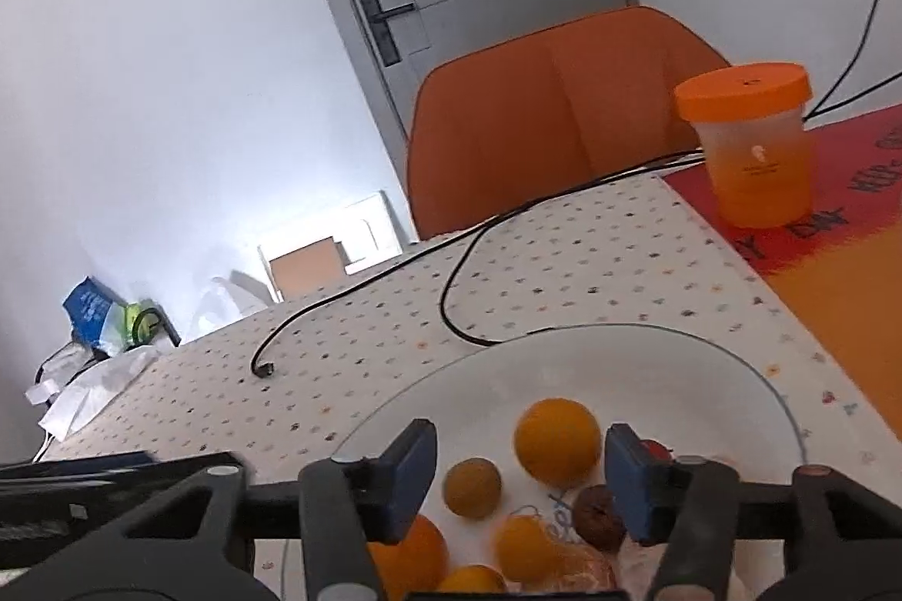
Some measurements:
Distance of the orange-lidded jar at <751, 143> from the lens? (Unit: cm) 36 centimeters
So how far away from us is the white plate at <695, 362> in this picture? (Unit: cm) 24 centimeters
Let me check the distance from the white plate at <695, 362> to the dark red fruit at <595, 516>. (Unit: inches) 3 inches
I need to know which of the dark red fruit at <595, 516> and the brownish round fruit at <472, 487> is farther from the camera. The brownish round fruit
